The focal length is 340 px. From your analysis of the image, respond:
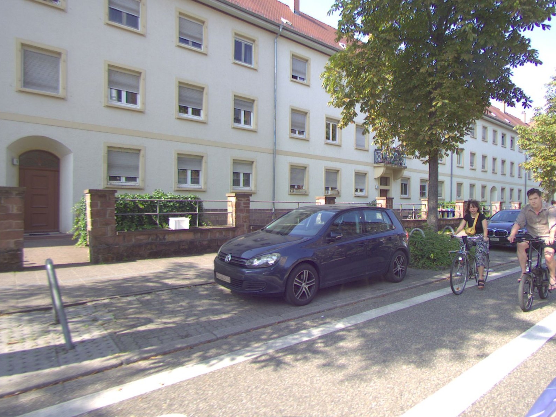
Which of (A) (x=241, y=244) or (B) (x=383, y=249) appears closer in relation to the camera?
(A) (x=241, y=244)

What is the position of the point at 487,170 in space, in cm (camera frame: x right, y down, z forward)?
(2151, -378, 3458)

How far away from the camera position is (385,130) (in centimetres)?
1154

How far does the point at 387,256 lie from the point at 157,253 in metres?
5.39

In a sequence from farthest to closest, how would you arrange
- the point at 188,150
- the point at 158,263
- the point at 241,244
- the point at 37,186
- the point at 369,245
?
the point at 188,150 → the point at 37,186 → the point at 158,263 → the point at 369,245 → the point at 241,244

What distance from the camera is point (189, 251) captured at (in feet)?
29.6

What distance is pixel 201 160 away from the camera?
15856mm

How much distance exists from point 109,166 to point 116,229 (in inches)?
255

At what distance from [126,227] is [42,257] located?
2.13 meters

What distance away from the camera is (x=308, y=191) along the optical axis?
19.7 m

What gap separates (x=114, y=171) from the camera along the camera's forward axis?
44.9 feet

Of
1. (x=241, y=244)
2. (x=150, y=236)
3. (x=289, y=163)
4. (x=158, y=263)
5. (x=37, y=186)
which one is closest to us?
(x=241, y=244)

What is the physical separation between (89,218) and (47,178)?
6748mm

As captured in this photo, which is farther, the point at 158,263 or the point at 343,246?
the point at 158,263

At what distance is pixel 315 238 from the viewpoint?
5439 mm

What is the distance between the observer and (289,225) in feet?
20.0

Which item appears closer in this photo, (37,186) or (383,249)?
(383,249)

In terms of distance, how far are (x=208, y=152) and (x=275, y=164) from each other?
3827 mm

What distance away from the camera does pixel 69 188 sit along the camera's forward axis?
12821 millimetres

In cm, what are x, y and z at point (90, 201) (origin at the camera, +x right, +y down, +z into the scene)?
(-410, -15, 772)

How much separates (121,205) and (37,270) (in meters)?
2.27

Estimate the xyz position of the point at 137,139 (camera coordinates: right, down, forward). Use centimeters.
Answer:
(-560, -268, 1404)

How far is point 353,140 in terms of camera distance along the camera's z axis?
21.9 metres
